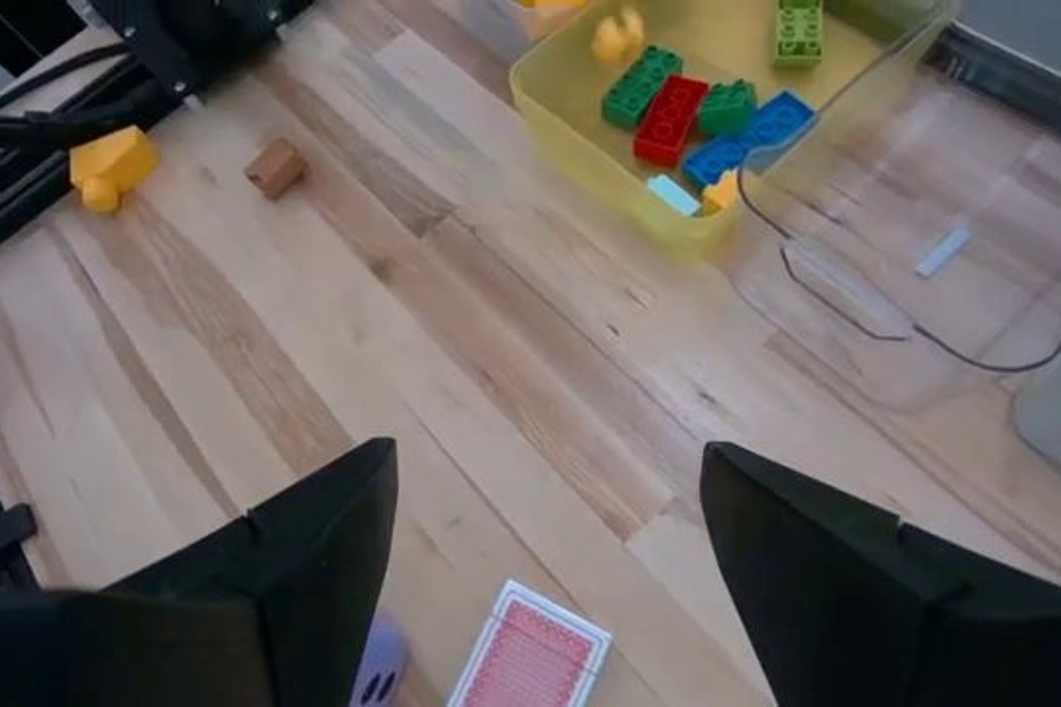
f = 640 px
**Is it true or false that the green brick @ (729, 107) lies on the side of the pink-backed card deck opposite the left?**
true

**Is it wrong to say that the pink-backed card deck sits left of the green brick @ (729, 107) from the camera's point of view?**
no

